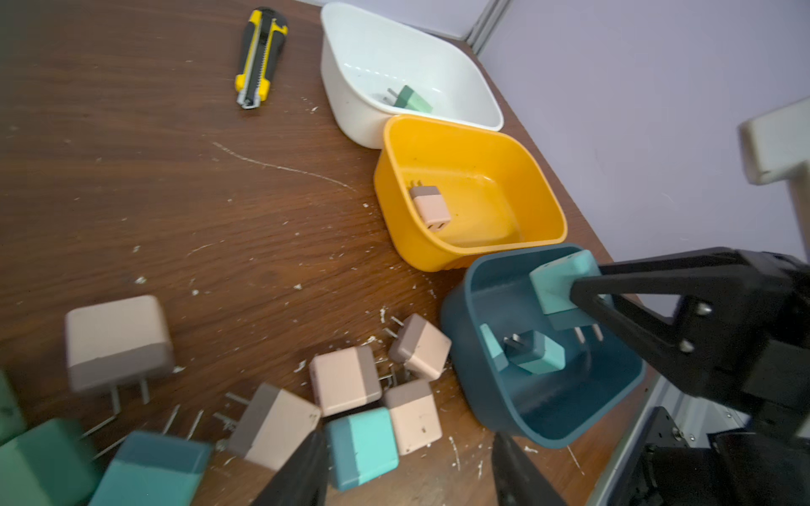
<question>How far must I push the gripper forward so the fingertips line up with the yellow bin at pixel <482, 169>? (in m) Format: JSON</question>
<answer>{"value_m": 0.386}</answer>
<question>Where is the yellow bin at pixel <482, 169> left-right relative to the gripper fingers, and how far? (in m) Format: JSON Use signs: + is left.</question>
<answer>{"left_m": -0.116}</answer>
